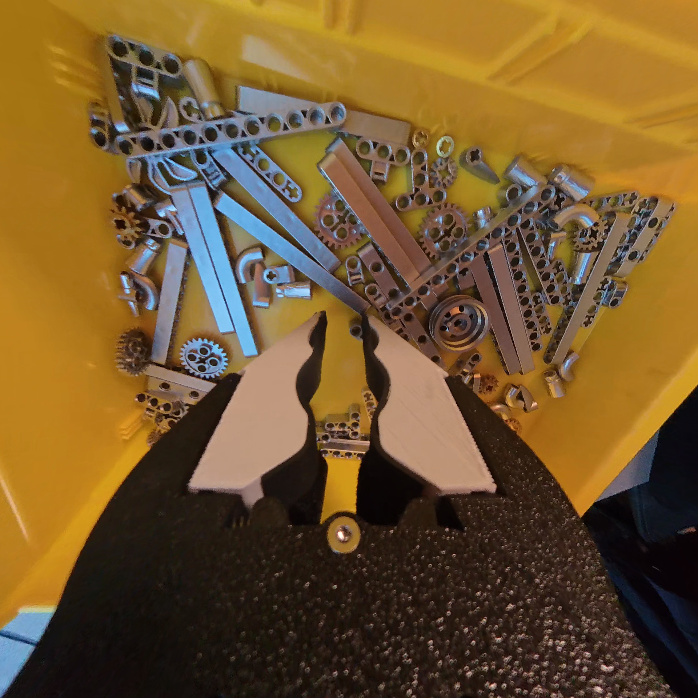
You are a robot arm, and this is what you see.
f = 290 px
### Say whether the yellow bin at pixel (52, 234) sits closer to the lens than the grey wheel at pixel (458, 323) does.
Yes.

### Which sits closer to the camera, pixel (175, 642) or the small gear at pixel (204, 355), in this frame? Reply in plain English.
Of the small gear at pixel (204, 355) and pixel (175, 642), the one nearer the lens is pixel (175, 642).

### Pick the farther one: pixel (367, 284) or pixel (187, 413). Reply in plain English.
Out of pixel (367, 284) and pixel (187, 413), the one further from the camera is pixel (367, 284).

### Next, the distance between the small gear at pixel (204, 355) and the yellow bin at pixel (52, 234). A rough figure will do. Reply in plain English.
The estimated distance from the yellow bin at pixel (52, 234) to the small gear at pixel (204, 355) is 8cm.

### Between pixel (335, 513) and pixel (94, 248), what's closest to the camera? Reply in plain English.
Between pixel (335, 513) and pixel (94, 248), the one that comes first in depth is pixel (94, 248).

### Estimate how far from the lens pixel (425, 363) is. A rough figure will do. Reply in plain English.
In camera coordinates, pixel (425, 363) has a depth of 10cm.

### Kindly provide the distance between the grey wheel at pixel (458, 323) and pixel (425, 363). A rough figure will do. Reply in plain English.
In the real scene, the grey wheel at pixel (458, 323) and pixel (425, 363) are separated by 7cm, point to point.

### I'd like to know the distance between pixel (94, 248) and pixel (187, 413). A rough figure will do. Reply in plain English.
The actual distance between pixel (94, 248) and pixel (187, 413) is close to 9cm.

